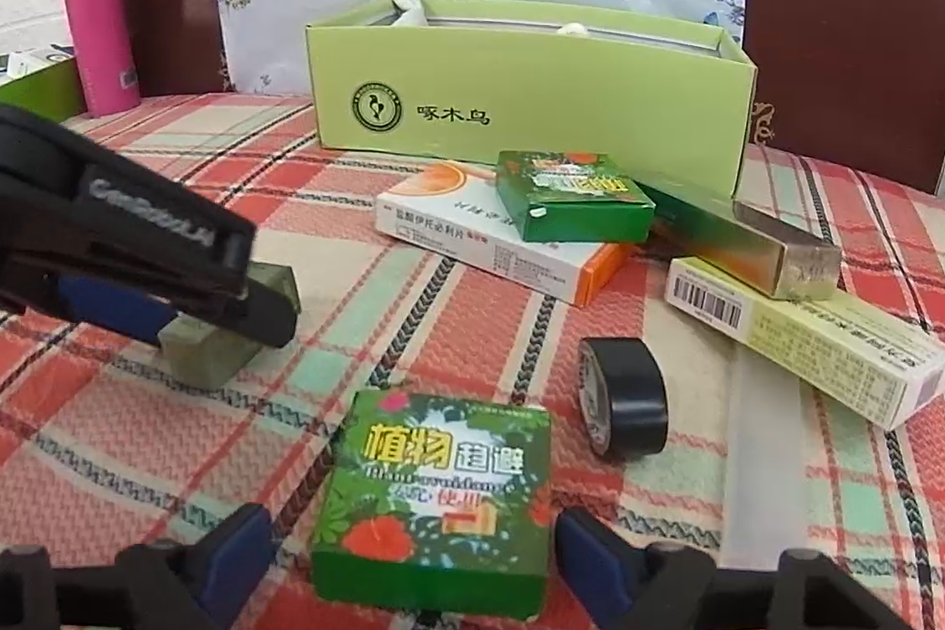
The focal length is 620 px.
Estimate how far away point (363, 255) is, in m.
0.299
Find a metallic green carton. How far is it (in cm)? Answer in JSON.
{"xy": [743, 238], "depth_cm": 22.0}
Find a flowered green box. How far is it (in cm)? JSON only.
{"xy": [438, 506], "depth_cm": 13.6}
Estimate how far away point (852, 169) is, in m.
0.393
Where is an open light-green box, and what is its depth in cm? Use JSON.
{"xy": [526, 89], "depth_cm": 33.8}
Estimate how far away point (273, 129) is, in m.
0.455
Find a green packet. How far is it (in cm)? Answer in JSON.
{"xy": [571, 197], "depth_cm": 25.7}
